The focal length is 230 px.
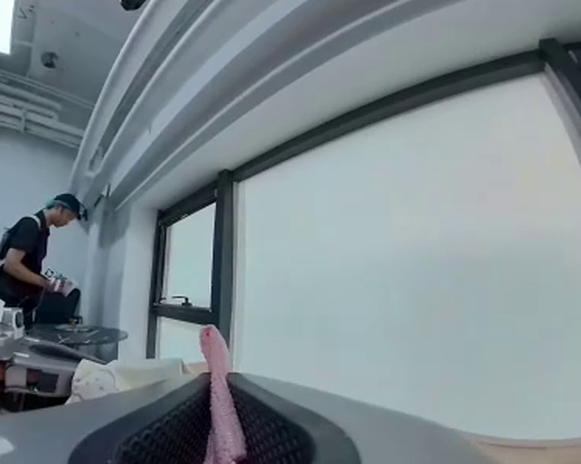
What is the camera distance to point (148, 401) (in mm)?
60

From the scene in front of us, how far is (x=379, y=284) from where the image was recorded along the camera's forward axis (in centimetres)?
87.1

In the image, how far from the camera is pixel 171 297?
1591mm

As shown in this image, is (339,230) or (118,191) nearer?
(339,230)

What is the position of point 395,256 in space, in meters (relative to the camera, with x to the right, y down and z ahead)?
(0.381, 0.083, 0.863)

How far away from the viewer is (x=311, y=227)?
109.1 cm

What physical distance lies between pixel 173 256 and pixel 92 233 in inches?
41.34

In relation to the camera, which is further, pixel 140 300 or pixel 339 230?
pixel 140 300

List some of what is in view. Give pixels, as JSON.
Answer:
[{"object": "person", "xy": [34, 256]}, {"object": "pink cloth", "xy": [216, 443]}]

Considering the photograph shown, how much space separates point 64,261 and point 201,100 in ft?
7.350

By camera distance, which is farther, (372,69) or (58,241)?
(58,241)

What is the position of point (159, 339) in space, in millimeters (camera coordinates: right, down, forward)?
(-1020, 870, 1553)

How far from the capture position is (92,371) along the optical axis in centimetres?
14.2

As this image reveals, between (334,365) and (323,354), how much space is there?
0.062 m

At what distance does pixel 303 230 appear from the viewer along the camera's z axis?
43.59 inches

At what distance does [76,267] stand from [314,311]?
251.3 cm

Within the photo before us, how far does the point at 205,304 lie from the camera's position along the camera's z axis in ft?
4.460

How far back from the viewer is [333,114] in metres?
1.013
